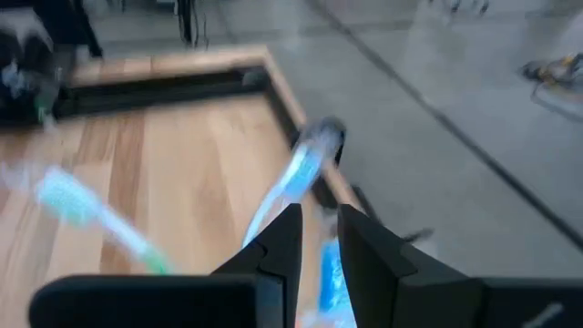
Is the gripper's aim off the blue toothbrush seen at (293,186) by no more than 4 centimeters? (yes/no)

yes

which way to nudge the arm for the teal-headed brush seen at (69,197), left or right

The teal-headed brush seen at (69,197)? left.

Ignoring left-right and up-down, how far ahead of the fingers along the tool axis is the blue toothbrush seen at (293,186)?

Still 5.6 centimeters.

